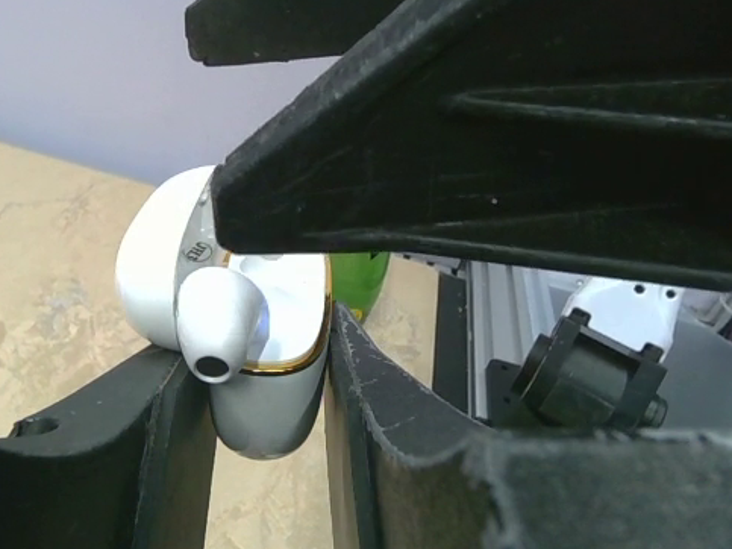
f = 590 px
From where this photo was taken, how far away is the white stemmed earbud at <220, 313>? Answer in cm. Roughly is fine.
9
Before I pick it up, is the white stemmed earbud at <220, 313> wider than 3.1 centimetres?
No.
